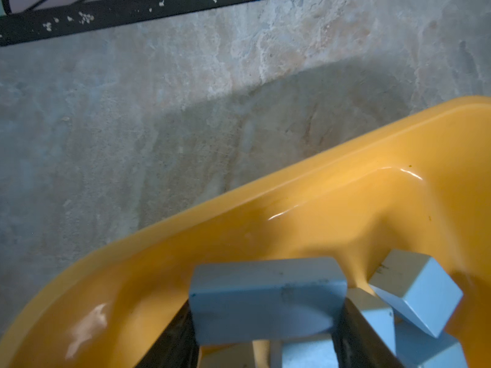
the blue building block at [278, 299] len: 0.061 m.
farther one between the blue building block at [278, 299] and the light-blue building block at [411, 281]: The light-blue building block.
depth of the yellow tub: 0.150 m.
